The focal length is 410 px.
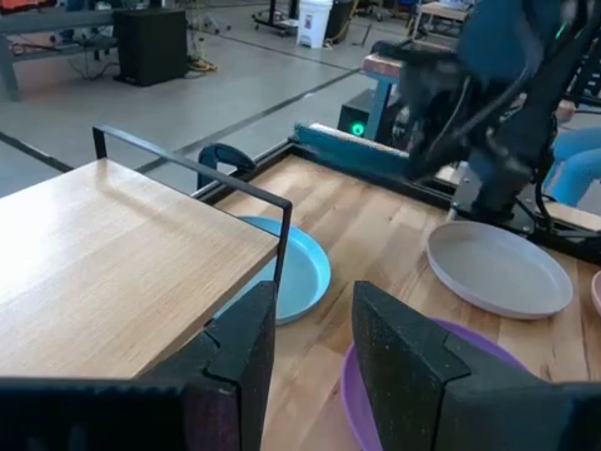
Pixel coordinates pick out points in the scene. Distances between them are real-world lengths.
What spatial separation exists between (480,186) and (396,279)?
28.5 cm

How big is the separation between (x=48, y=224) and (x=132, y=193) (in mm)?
69

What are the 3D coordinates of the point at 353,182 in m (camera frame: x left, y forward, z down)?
(-0.094, 0.732, -0.077)

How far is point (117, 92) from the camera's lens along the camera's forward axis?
330.6 centimetres

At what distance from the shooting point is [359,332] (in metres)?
0.097

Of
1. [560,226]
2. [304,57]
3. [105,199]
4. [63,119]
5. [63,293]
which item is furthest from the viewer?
[304,57]

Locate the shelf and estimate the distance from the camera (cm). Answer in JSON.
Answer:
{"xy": [66, 276], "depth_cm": 24.5}

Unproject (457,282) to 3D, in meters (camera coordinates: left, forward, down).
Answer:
(-0.202, 0.532, 0.074)

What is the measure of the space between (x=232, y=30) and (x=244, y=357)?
616.3cm

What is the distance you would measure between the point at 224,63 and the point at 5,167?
2.764 m

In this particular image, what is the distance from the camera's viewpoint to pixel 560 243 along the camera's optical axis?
2.088 ft

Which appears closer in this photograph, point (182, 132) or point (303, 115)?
point (182, 132)

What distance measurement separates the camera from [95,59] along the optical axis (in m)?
3.851

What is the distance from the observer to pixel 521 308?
49.0 cm

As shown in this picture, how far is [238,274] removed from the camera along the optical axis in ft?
0.890

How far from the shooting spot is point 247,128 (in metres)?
3.042

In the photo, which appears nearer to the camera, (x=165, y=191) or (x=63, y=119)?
(x=165, y=191)

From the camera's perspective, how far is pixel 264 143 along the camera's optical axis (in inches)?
112.61
